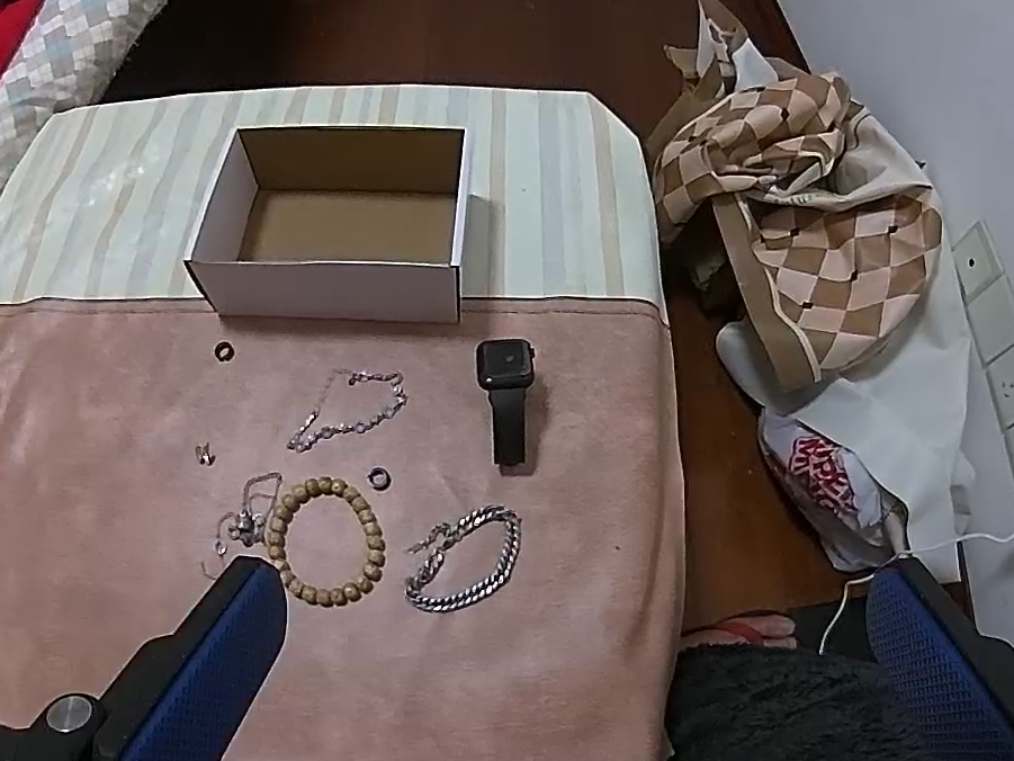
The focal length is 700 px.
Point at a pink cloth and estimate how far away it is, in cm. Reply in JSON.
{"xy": [60, 491], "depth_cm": 36.9}
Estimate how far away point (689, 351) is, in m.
0.984
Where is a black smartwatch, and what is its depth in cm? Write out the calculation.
Location: (503, 364)
Edges: (505, 339), (505, 466)
Size in the image = 466 - 339 = 127 px
Real size: about 7.6 cm
Depth = focal length * real size / size in the image = 700 * 7.6 / 127 = 41.9 cm
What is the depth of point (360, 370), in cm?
44.1
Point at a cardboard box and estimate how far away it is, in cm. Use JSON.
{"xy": [315, 221], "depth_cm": 48.5}
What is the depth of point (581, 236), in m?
0.509
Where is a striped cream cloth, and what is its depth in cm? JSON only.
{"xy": [97, 211], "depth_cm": 46.5}
